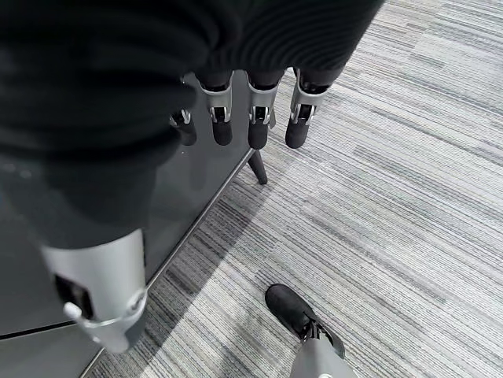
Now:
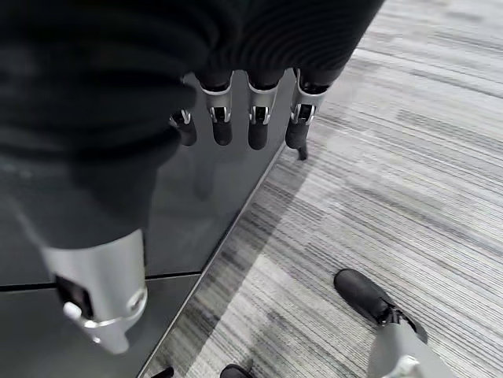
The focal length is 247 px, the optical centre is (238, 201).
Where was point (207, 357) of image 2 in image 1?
out of view
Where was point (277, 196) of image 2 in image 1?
[234, 219]
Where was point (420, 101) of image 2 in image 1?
[376, 138]
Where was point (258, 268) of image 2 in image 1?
[206, 293]
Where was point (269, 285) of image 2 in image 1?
[215, 312]
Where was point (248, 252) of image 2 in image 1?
[198, 275]
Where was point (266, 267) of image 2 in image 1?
[214, 293]
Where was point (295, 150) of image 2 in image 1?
[256, 174]
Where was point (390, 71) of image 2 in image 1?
[351, 105]
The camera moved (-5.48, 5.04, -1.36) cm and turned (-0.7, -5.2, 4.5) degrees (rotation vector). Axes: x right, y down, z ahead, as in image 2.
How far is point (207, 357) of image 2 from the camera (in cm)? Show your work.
Match in image 1: out of view, so can't triangulate
Depth ≈ 61.3 cm
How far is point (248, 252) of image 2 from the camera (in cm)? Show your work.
Match in image 1: (198, 275)
Lens distortion: small
Without the rotation = (198, 275) rotated by (0.7, 5.2, -4.5) degrees = (227, 273)
Parallax in x = 227 − 248 = -21 px
Pixels from centre = 227 − 238 = -11 px
Depth = (focal length × move right − pixels from centre × move ahead) ÷ parallax = (247 × (-5.48) − (-11) × (-1.36)) ÷ (-21) = (-1353.56 − 14.96) ÷ (-21) = -1368.52 ÷ (-21) = 65.2 cm
